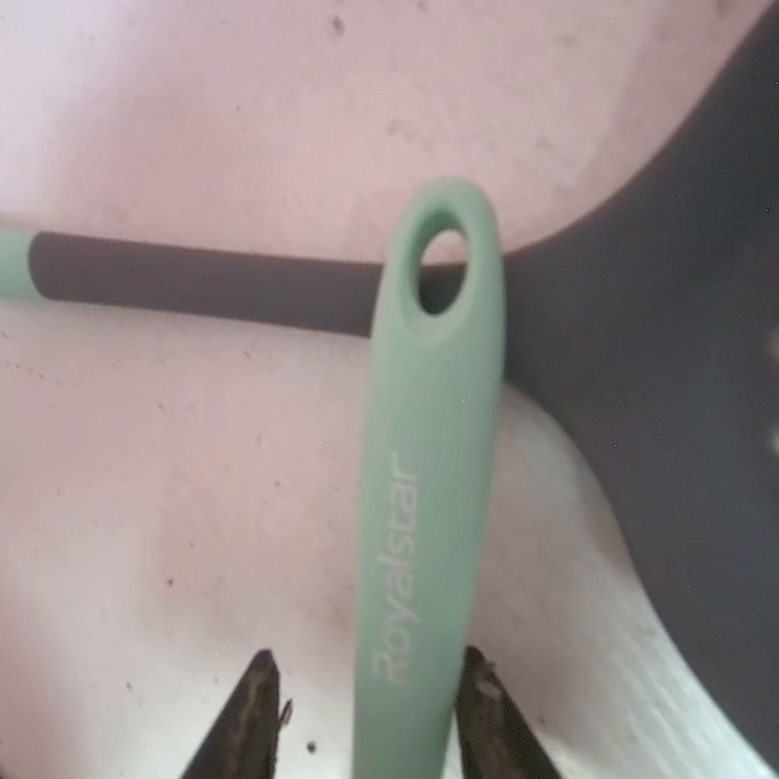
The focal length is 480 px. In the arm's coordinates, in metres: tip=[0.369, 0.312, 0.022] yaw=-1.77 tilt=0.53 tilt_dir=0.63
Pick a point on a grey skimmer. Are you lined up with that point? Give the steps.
Grey skimmer: at (184, 280)
Spot straight below the gripper: (367, 673)
Gap right in the picture ≈ -0.049 m
Gap up in the picture ≈ 0.073 m
Picture right, in the arm's axes = (cos(yaw), sin(yaw)) = (cos(-1.77), sin(-1.77)) = (-0.198, -0.980)
Picture up, in the arm's axes = (-sin(yaw), cos(yaw)) = (0.980, -0.198)
Move = gap right · picture right + gap up · picture up = -0.049 · (-0.198, -0.980) + 0.073 · (0.980, -0.198) = (0.081, 0.034) m
Goal = tip + move = (0.369, 0.312) + (0.081, 0.034) = (0.450, 0.346) m
Length of the move = √(0.081² + 0.034²) = 0.088 m
Lined up (within 0.02 m)? 0.088 ≥ 0.02, so no
